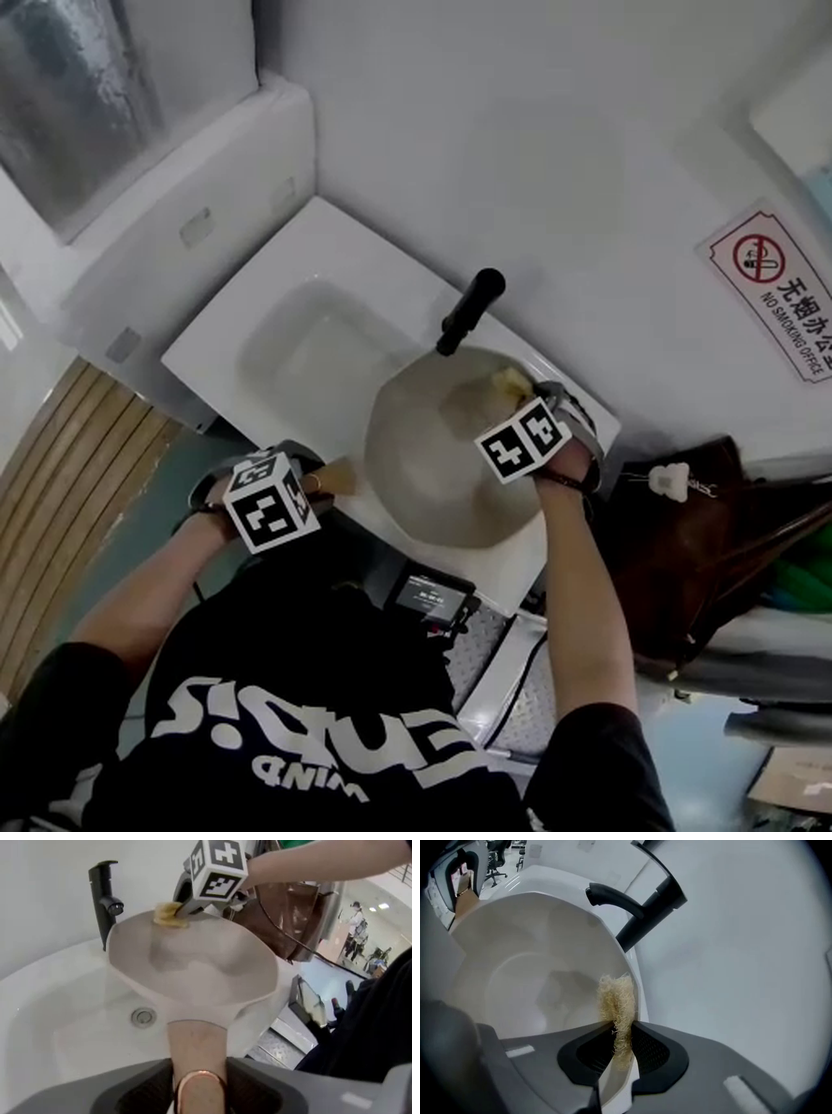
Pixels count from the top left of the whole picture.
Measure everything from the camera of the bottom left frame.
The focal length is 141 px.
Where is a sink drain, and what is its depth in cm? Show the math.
Location: (141, 1018)
Edges: (130, 1017), (156, 1017)
Span in pixels = 156 - 130 = 26 px
Physical span ≈ 6.1 cm
Distance = focal length · physical span / span in pixels = 141 · 6.1 / 26 = 33.1 cm
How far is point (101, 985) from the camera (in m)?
0.287
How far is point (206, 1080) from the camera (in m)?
0.081
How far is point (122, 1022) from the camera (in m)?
0.303
